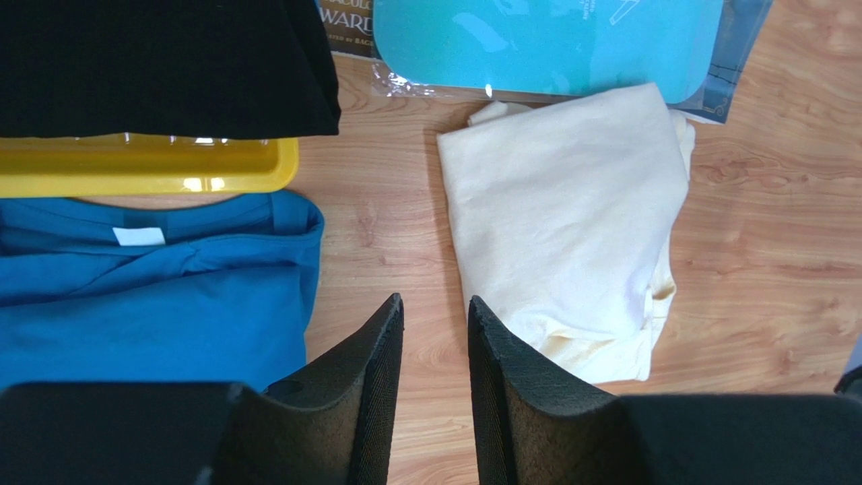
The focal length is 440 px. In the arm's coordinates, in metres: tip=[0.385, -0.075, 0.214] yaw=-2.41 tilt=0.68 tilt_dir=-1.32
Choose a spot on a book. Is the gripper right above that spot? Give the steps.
Book: pixel (345, 39)
Going straight down, the gripper lands at: (343, 200)
Offset right in the image ≈ 0.003 m
Offset up in the image ≈ 0.111 m
Image right, in the arm's axes = (cos(yaw), sin(yaw)) = (cos(-2.41), sin(-2.41)) = (-0.744, -0.668)
Image up, in the arm's axes = (-sin(yaw), cos(yaw)) = (0.668, -0.744)
Move = offset right × image right + offset up × image up = 0.003 × (-0.744, -0.668) + 0.111 × (0.668, -0.744) = (0.072, -0.085) m
Target = tip + move = (0.385, -0.075) + (0.072, -0.085) = (0.457, -0.160) m
Length of the move = √(0.072² + (-0.085)²) = 0.111 m
Lined up (within 0.02 m)? 0.111 ≥ 0.02, so no
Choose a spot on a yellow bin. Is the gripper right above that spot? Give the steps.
Yellow bin: pixel (126, 164)
Going straight down, the gripper lands at: (343, 200)
Offset right in the image ≈ -0.124 m
Offset up in the image ≈ 0.036 m
Image right, in the arm's axes = (cos(yaw), sin(yaw)) = (cos(-2.41), sin(-2.41)) = (-0.744, -0.668)
Image up, in the arm's axes = (-sin(yaw), cos(yaw)) = (0.668, -0.744)
Move = offset right × image right + offset up × image up = -0.124 × (-0.744, -0.668) + 0.036 × (0.668, -0.744) = (0.116, 0.056) m
Target = tip + move = (0.385, -0.075) + (0.116, 0.056) = (0.501, -0.019) m
Length of the move = √(0.116² + 0.056²) = 0.129 m
Lined up (within 0.02 m)? 0.129 ≥ 0.02, so no
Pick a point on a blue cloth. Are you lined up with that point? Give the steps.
Blue cloth: pixel (184, 310)
Going straight down, the gripper lands at: (343, 200)
Offset right in the image ≈ -0.113 m
Offset up in the image ≈ -0.063 m
Image right, in the arm's axes = (cos(yaw), sin(yaw)) = (cos(-2.41), sin(-2.41)) = (-0.744, -0.668)
Image up, in the arm's axes = (-sin(yaw), cos(yaw)) = (0.668, -0.744)
Move = offset right × image right + offset up × image up = -0.113 × (-0.744, -0.668) + (-0.063) × (0.668, -0.744) = (0.042, 0.122) m
Target = tip + move = (0.385, -0.075) + (0.042, 0.122) = (0.427, 0.047) m
Length of the move = √(0.042² + 0.122²) = 0.129 m
Lined up (within 0.02 m)? 0.129 ≥ 0.02, so no
